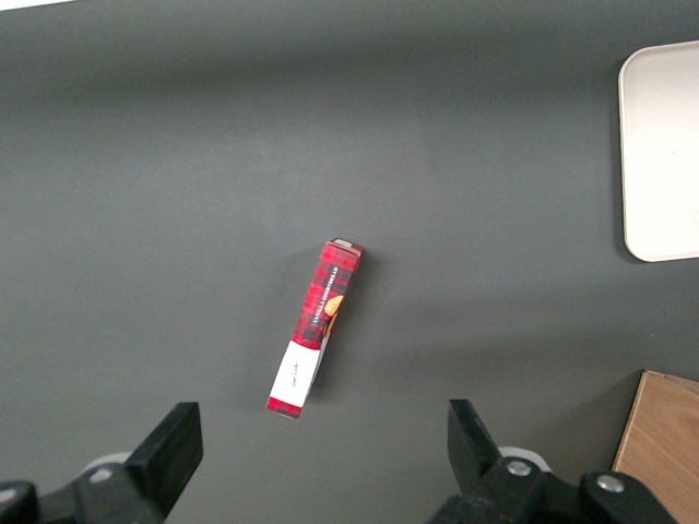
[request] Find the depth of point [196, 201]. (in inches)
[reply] 21.9
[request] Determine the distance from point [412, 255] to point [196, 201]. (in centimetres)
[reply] 29.3
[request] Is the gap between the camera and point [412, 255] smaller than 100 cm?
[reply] yes
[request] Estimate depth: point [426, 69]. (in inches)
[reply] 20.6
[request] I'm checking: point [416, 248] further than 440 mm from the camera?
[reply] yes
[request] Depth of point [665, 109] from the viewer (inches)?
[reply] 20.4
